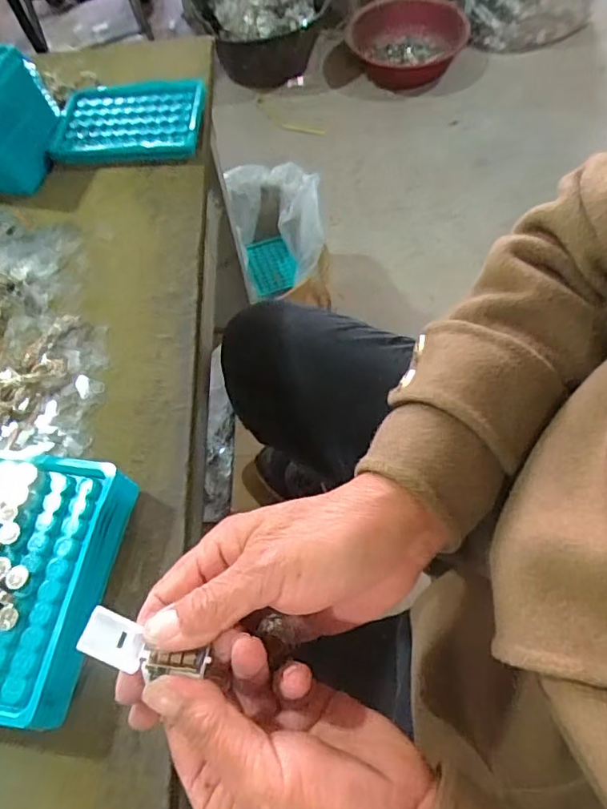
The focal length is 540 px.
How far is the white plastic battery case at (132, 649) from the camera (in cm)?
22.9
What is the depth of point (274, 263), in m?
1.072
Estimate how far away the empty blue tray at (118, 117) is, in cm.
50.3
